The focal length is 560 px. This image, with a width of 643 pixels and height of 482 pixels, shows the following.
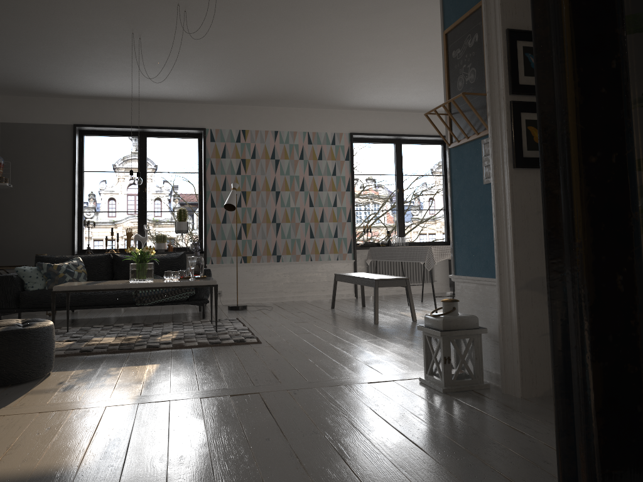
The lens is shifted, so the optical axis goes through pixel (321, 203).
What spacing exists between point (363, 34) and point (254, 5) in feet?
4.20

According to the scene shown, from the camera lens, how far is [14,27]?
5.39 meters

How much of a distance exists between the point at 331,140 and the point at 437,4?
12.8 ft

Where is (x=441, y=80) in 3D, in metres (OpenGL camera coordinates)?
(1.61, 1.65, -7.44)

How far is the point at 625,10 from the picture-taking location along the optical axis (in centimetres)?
54

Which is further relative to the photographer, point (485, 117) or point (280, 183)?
point (280, 183)

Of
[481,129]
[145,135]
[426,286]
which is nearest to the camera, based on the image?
[481,129]

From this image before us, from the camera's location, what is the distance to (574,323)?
0.49 m

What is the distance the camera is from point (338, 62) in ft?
21.8

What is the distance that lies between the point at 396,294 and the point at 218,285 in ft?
9.61

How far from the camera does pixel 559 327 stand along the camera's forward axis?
1.65 ft

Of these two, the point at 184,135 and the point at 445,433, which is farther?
the point at 184,135

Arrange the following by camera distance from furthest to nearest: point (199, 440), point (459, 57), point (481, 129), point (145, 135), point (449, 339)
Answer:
point (145, 135), point (459, 57), point (481, 129), point (449, 339), point (199, 440)

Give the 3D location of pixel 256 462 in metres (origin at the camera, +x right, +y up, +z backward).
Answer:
(-0.24, -0.96, -2.05)

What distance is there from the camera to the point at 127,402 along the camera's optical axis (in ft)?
9.57

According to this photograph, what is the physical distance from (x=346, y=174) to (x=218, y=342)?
4.69 m

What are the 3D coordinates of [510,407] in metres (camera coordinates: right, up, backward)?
(0.91, -0.98, -2.67)

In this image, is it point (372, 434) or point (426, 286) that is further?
point (426, 286)

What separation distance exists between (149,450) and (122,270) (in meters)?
4.92

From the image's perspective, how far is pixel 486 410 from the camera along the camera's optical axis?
2.62 m

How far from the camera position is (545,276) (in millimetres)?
2909

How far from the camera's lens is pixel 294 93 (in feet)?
25.9

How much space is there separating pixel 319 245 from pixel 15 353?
5.59 meters
